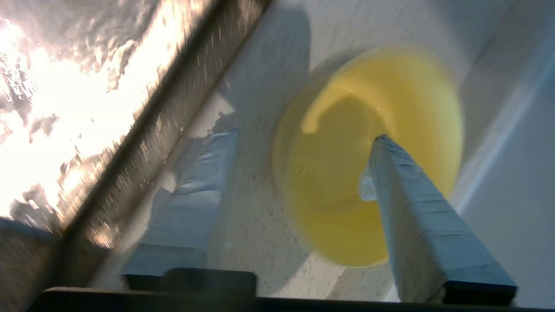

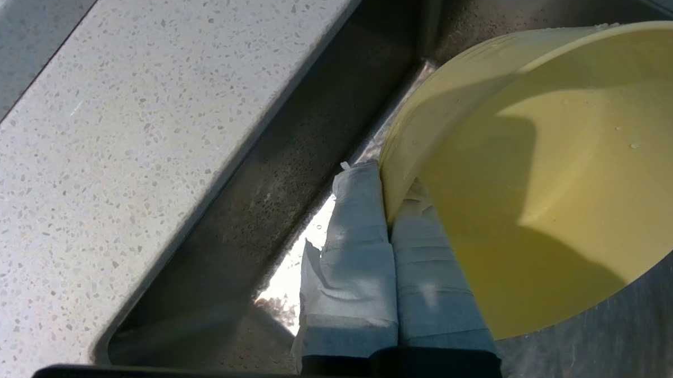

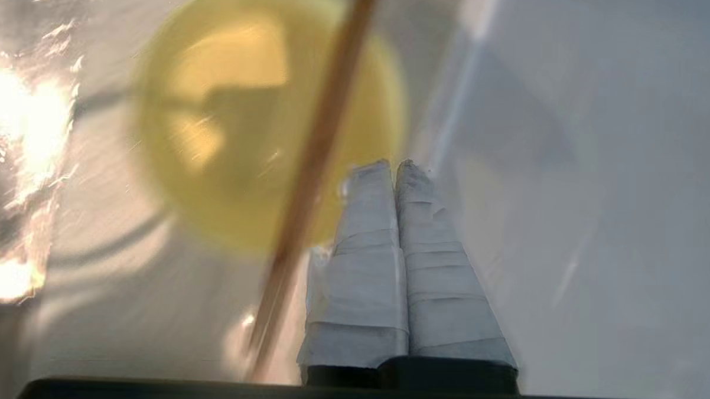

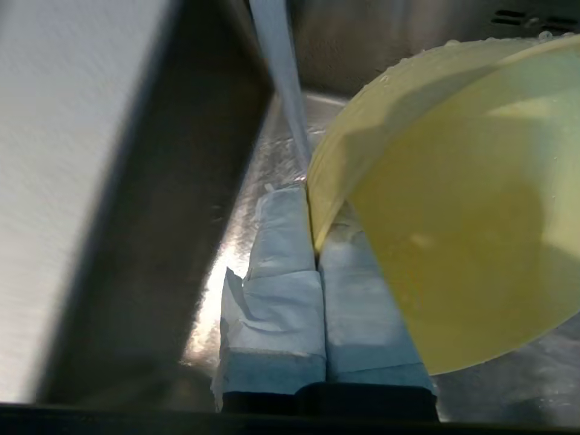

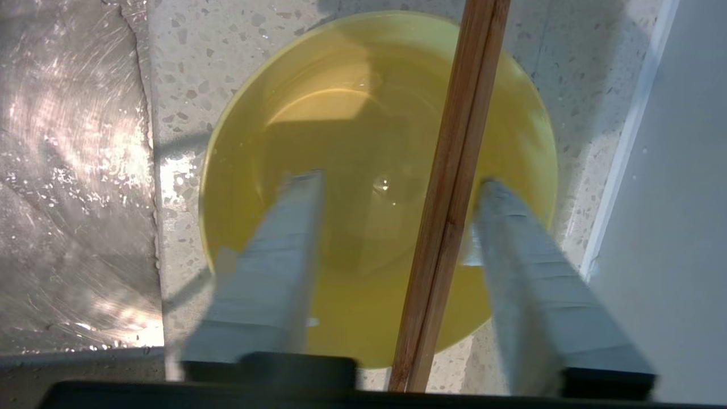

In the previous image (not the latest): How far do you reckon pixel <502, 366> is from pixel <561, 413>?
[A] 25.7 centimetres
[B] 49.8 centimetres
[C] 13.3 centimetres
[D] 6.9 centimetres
[D] 6.9 centimetres
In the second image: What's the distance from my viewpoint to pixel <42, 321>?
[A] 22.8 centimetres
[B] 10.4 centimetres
[A] 22.8 centimetres
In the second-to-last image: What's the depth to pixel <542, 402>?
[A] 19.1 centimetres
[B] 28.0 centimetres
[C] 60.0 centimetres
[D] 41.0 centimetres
[D] 41.0 centimetres
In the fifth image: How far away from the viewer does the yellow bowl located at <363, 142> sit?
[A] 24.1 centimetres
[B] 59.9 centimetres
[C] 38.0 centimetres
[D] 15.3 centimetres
[D] 15.3 centimetres
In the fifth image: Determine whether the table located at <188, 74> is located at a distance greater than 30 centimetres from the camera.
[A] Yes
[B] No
[B] No
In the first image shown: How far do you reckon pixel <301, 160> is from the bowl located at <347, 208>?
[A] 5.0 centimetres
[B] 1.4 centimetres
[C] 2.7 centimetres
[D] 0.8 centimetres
[A] 5.0 centimetres
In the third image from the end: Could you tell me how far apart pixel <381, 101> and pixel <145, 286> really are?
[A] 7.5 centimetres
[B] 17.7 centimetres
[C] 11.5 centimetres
[B] 17.7 centimetres
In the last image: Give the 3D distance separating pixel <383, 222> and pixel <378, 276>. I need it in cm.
2.6 centimetres
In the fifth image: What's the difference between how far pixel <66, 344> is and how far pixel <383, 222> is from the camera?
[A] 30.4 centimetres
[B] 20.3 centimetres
[B] 20.3 centimetres
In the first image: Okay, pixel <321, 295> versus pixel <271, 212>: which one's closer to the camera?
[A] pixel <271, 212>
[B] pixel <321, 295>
[A] pixel <271, 212>
